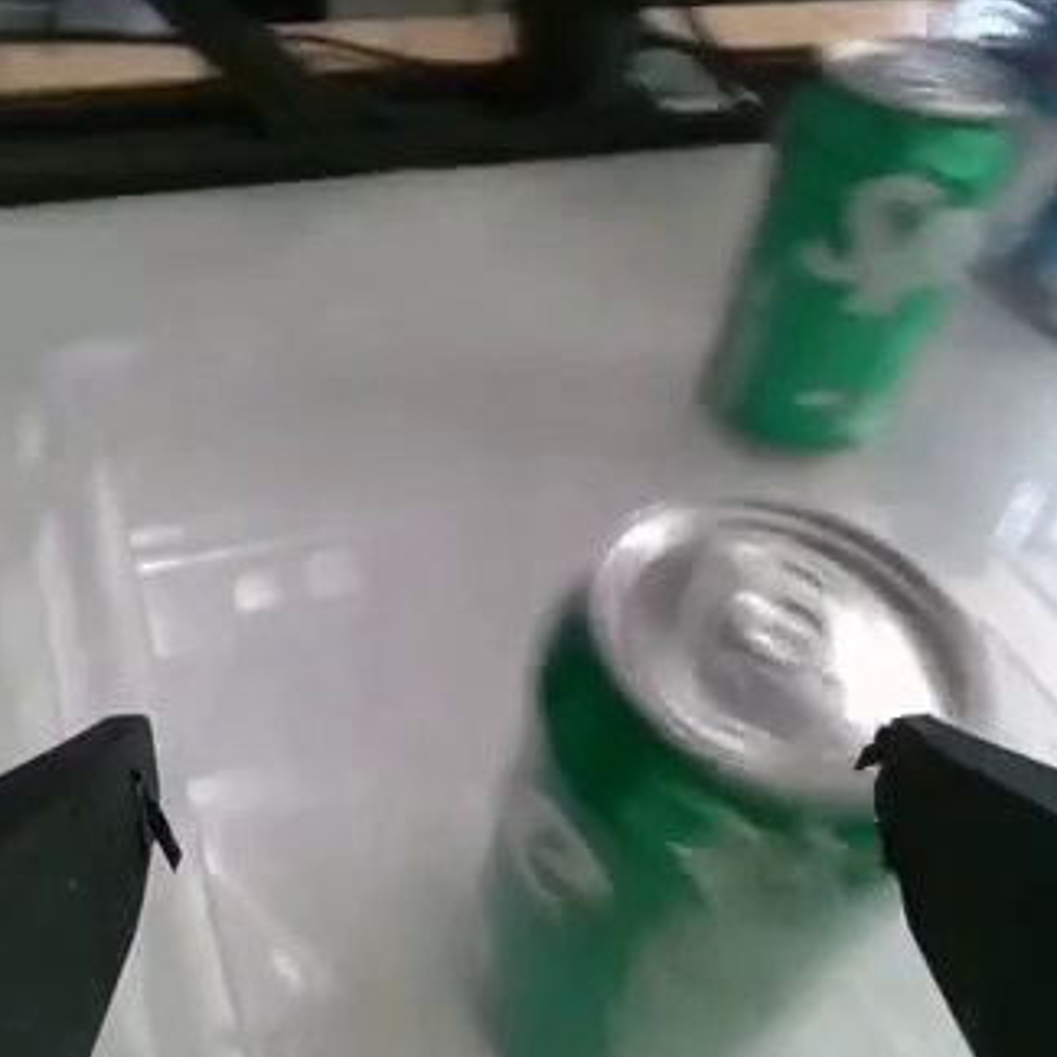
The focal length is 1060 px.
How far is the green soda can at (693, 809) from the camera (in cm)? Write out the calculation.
Actual span ~ 5.3 cm
Edges: (533, 729), (886, 906)
Span in the image = sqrt((886 - 533)**2 + (906 - 729)**2) = 395 px
Distance from the camera = focal length * actual span / span in the image = 1060 * 5.3 / 395 = 14.2 cm
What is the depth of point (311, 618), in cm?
30.8
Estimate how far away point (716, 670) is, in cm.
13.5
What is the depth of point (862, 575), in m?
0.148
